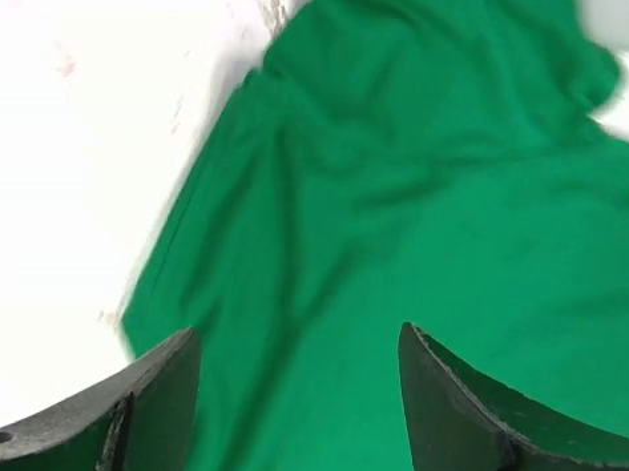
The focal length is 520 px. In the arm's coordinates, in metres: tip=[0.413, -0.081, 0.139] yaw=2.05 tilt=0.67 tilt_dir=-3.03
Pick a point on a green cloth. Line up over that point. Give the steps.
Green cloth: at (411, 166)
Going straight down, the gripper lands at: (231, 250)
Offset right in the image ≈ 0.102 m
Offset up in the image ≈ 0.040 m
Image right, in the arm's axes = (cos(yaw), sin(yaw)) = (cos(2.05), sin(2.05)) = (-0.461, 0.887)
Image up, in the arm's axes = (-sin(yaw), cos(yaw)) = (-0.887, -0.461)
Move = offset right · image right + offset up · image up = 0.102 · (-0.461, 0.887) + 0.040 · (-0.887, -0.461) = (-0.083, 0.072) m
Goal = tip + move = (0.413, -0.081) + (-0.083, 0.072) = (0.330, -0.009) m
Length of the move = √((-0.083)² + 0.072²) = 0.110 m
Lined up before moving (within 0.02 m)? 0.110 ≥ 0.02, so no
